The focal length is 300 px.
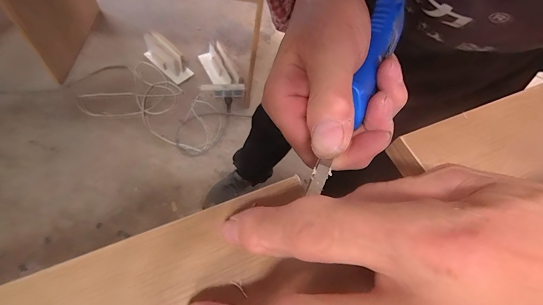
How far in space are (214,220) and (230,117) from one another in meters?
1.081

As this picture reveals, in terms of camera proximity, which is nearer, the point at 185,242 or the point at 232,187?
the point at 185,242

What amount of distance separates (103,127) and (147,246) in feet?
4.041

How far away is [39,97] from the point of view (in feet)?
4.154

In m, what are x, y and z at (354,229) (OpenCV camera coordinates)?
(0.027, 0.025, 0.100)

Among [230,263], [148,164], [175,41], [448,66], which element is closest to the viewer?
[230,263]

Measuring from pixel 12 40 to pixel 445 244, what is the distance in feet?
5.979

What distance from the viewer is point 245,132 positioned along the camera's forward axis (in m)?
1.153

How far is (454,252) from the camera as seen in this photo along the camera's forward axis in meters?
0.087

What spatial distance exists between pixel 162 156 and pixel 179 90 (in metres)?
0.297

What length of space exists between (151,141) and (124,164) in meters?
0.136

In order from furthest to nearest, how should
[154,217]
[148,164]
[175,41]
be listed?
[175,41]
[148,164]
[154,217]

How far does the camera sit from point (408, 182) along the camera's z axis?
5.14 inches

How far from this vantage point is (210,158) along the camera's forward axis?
1.100 m

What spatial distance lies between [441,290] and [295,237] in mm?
44

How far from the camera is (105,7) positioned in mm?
1324

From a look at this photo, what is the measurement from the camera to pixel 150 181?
3.520ft

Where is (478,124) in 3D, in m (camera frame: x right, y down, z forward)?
(0.128, -0.017, 0.198)

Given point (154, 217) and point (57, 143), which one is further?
point (57, 143)

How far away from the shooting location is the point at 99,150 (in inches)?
44.15

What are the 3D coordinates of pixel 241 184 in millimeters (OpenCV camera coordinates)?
(-104, 107, 998)

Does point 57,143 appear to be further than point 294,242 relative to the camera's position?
Yes

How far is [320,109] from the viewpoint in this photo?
0.507 feet
